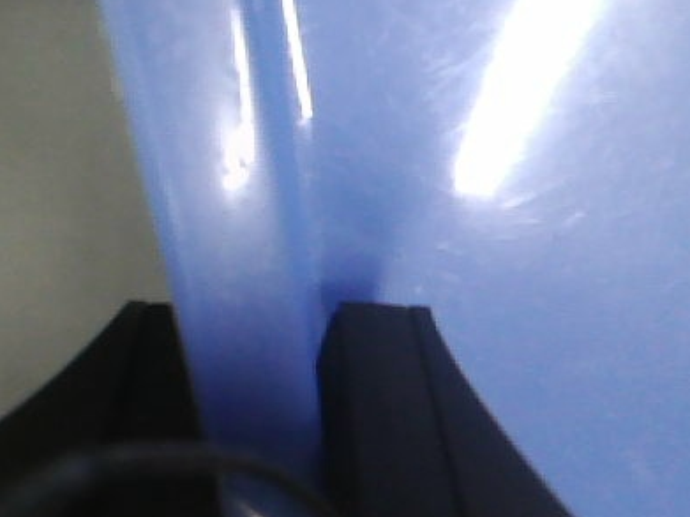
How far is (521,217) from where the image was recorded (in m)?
0.142

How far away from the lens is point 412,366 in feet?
0.334

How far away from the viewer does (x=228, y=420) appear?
3.88 inches

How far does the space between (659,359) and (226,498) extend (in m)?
0.095

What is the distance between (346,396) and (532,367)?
0.072 meters

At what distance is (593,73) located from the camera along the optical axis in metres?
0.134

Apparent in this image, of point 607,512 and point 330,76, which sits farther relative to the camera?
point 607,512

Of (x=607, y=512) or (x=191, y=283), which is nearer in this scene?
(x=191, y=283)

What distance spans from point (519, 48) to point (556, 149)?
0.059 ft

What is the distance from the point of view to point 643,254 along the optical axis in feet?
0.495

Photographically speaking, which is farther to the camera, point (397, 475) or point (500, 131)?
point (500, 131)

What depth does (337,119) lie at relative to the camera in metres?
0.129

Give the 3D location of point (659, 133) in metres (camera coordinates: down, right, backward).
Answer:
(-0.020, 0.049, -0.141)

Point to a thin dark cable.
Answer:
(119, 468)

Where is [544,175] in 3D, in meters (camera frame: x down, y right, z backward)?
(-0.013, 0.031, -0.140)

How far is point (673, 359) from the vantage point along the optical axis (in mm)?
163

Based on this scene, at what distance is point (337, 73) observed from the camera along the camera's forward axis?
0.412 feet

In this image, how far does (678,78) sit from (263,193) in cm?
7.6
